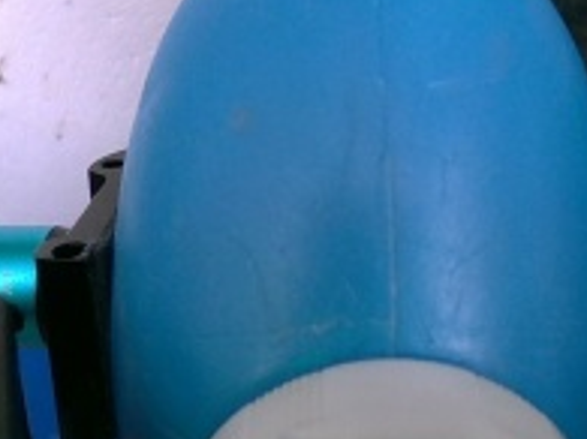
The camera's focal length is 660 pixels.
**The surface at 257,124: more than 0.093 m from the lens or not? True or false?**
False

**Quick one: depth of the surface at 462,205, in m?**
Looks like 0.070 m.

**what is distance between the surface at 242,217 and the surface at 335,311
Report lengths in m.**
It's about 0.014 m.

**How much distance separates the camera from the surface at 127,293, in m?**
I'd say 0.075 m.

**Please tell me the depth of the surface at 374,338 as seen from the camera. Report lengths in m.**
About 0.065 m.

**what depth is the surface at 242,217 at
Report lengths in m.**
Estimated at 0.070 m.

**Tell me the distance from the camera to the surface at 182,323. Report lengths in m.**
I'd say 0.069 m.

